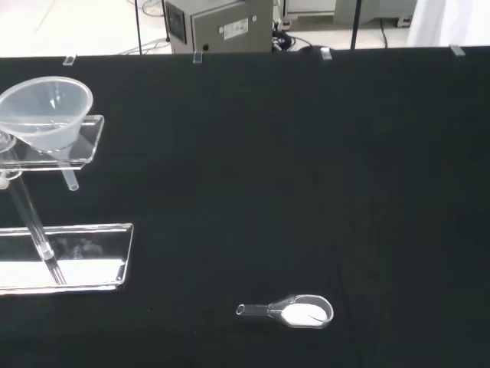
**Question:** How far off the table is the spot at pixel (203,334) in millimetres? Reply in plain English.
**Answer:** Measured up from the table, the spot at pixel (203,334) is at 0 millimetres.

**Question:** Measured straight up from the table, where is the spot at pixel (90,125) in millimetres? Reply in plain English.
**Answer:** Relative to the table, the height of the spot at pixel (90,125) is 184 millimetres.

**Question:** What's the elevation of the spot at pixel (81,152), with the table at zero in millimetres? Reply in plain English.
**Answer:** Measured up from the table, the spot at pixel (81,152) is at 183 millimetres.

